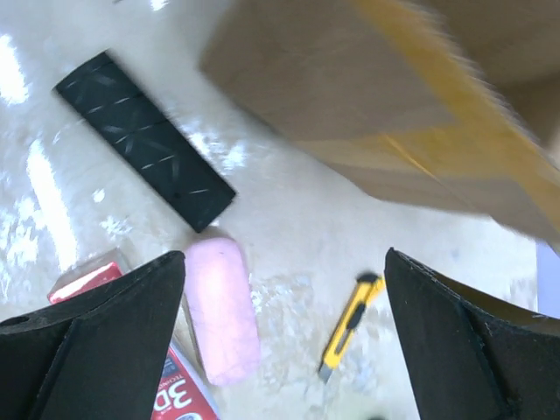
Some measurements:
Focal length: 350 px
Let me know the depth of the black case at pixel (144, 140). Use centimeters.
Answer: Roughly 28.5 cm.
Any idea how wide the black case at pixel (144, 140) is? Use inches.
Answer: Something like 1.9 in.
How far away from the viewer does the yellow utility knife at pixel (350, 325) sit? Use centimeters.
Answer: Its depth is about 42.2 cm.
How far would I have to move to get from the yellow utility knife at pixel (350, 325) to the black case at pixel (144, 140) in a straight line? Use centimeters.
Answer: approx 31.1 cm
